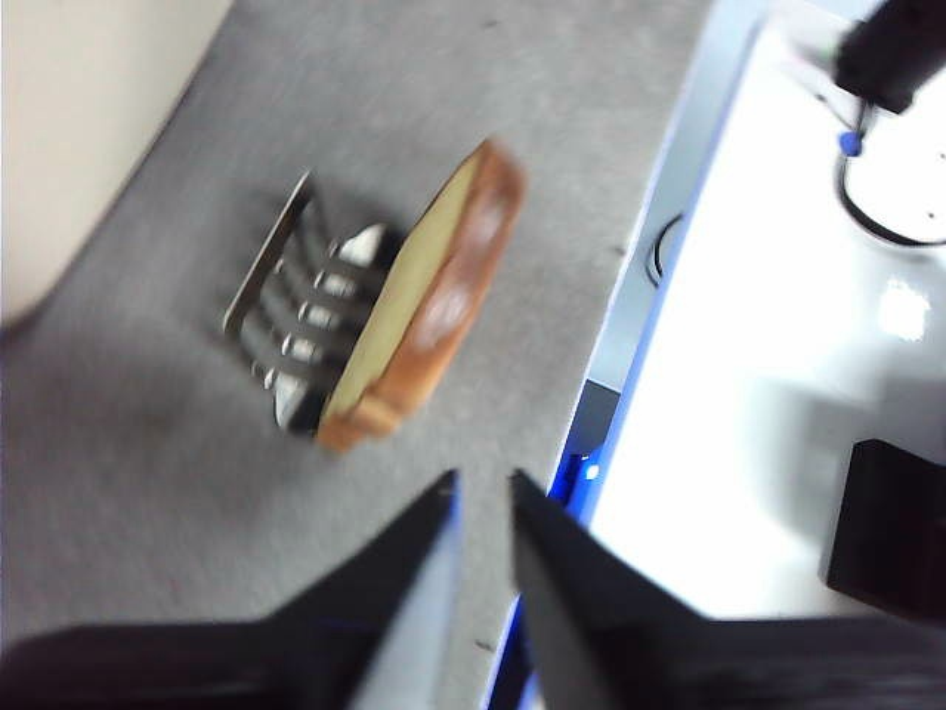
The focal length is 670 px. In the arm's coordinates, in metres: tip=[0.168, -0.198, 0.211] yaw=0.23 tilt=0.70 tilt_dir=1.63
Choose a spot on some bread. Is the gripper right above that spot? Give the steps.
Bread: at (438, 280)
Where the gripper would land: (426, 559)
Gap right in the image ≈ -0.005 m
Gap up in the image ≈ 0.079 m
Image right, in the arm's axes = (cos(yaw), sin(yaw)) = (cos(0.23), sin(0.23)) = (0.974, 0.228)
Image up, in the arm's axes = (-sin(yaw), cos(yaw)) = (-0.228, 0.974)
Move = gap right × image right + gap up × image up = -0.005 × (0.974, 0.228) + 0.079 × (-0.228, 0.974) = (-0.023, 0.076) m
Goal = tip + move = (0.168, -0.198) + (-0.023, 0.076) = (0.145, -0.122) m
Distance to move = √((-0.023)² + 0.076²) = 0.079 m
Lined up (within 0.02 m)? 0.079 ≥ 0.02, so no
